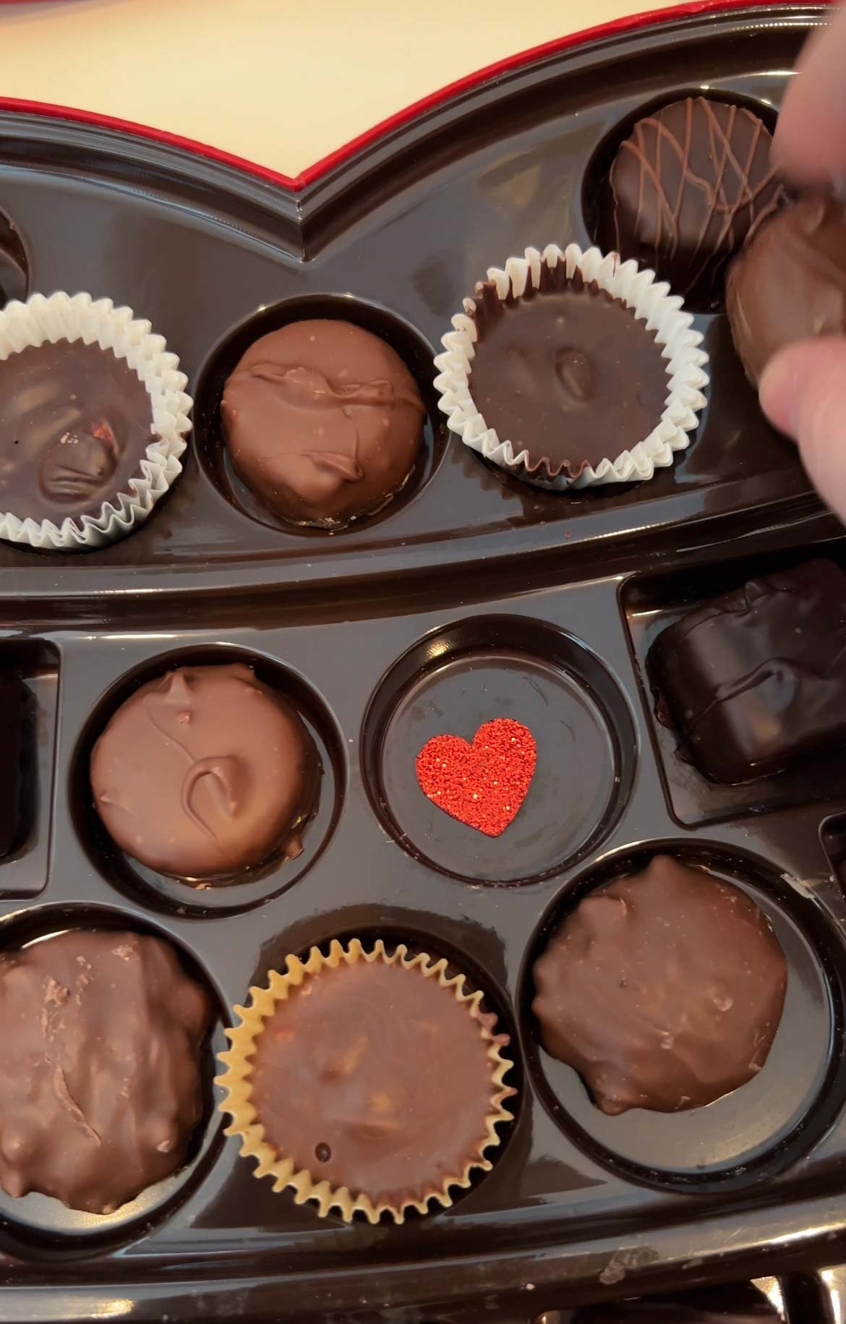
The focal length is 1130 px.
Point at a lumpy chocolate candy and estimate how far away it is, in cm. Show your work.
Position in the image: (662, 991)
Endpoints: (559, 1059), (763, 914)
Apparent span = √((763 - 559)² + (1059 - 914)²) = 250 px
Real span ≈ 3.2 cm
Depth = focal length × real span / apparent span = 1130 × 3.2 / 250 = 14.5 cm
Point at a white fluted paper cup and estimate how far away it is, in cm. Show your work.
Position in the image: (643, 310)
Endpoints: (437, 368), (704, 366)
Apparent span = √((704 - 437)² + (368 - 366)²) = 267 px
Real span ≈ 3.8 cm
Depth = focal length × real span / apparent span = 1130 × 3.8 / 267 = 16.1 cm
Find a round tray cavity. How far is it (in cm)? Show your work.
Position in the image: (244, 881)
Endpoints: (109, 881), (323, 703)
Apparent span = √((323 - 109)² + (881 - 703)²) = 278 px
Real span ≈ 3.9 cm
Depth = focal length × real span / apparent span = 1130 × 3.9 / 278 = 15.9 cm
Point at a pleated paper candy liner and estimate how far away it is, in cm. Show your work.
Position in the image: (253, 1120)
Endpoints: (219, 1083), (510, 1067)
Apparent span = √((510 - 219)² + (1083 - 1067)²) = 291 px
Real span ≈ 3.7 cm
Depth = focal length × real span / apparent span = 1130 × 3.7 / 291 = 14.4 cm
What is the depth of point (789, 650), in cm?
15.1
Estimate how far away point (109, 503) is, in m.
0.159
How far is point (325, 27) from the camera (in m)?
0.189
